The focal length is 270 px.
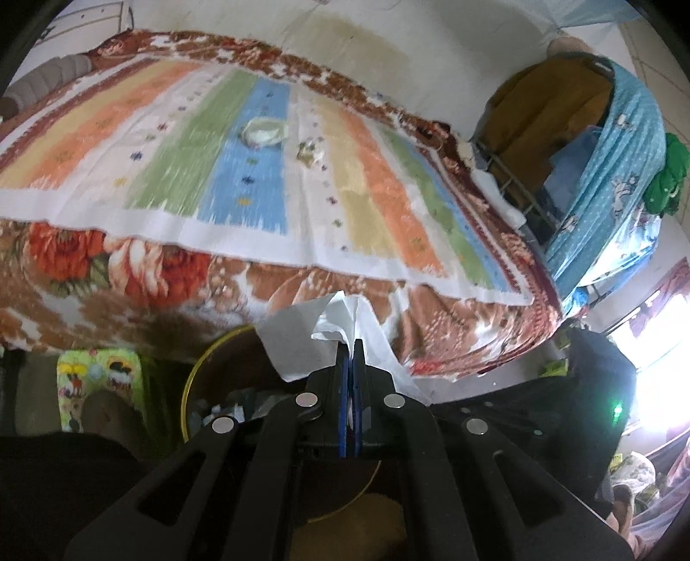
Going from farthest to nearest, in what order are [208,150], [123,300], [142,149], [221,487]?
1. [208,150]
2. [142,149]
3. [123,300]
4. [221,487]

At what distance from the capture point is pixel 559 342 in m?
2.26

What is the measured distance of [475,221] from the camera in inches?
32.37

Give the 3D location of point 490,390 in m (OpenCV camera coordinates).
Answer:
(0.800, 0.596, 1.266)

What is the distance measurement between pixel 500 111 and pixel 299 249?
1.49 meters

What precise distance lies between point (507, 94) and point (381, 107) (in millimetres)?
758

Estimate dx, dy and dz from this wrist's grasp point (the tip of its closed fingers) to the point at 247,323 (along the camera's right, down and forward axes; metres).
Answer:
(-0.118, 0.010, 0.161)

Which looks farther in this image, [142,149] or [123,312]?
[142,149]

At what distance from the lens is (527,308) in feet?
2.03

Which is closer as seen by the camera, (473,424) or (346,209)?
(473,424)

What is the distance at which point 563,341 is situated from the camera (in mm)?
2208

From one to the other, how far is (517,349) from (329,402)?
2.560ft

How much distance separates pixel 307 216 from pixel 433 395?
3.262ft

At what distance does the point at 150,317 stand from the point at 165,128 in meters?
0.34

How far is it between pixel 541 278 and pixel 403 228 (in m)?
0.66

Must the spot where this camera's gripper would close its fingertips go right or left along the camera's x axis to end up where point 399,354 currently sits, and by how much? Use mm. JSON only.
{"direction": "right", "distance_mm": 86}

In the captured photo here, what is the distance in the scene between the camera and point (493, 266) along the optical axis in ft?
2.12

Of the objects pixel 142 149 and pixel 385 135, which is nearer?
pixel 142 149

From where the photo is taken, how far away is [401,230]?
19.84 inches

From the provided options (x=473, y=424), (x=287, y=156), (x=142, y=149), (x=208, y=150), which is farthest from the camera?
(x=287, y=156)

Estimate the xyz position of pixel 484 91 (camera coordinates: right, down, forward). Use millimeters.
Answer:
(778, -1111, 1065)

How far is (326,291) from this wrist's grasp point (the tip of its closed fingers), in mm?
194

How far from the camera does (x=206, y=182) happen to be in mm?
307

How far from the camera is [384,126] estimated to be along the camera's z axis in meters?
0.98

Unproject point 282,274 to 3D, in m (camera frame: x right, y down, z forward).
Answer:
(-0.076, -0.012, 0.296)

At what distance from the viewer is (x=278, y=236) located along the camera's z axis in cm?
31.5

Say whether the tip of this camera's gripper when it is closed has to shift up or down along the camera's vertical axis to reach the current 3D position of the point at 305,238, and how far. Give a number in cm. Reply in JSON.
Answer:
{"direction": "up", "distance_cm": 9.5}
